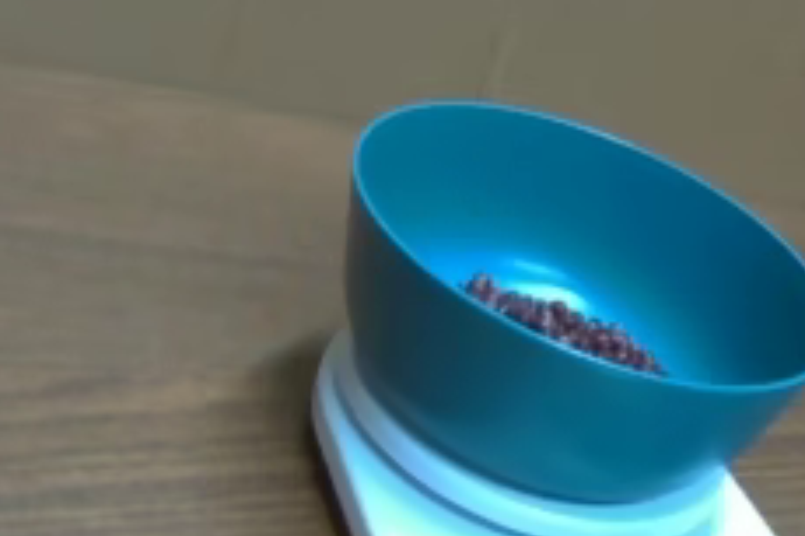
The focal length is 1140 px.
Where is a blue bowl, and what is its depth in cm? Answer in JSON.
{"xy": [509, 194], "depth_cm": 44.0}
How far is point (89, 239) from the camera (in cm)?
44.6
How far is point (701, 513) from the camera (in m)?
0.379
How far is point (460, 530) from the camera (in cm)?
34.4
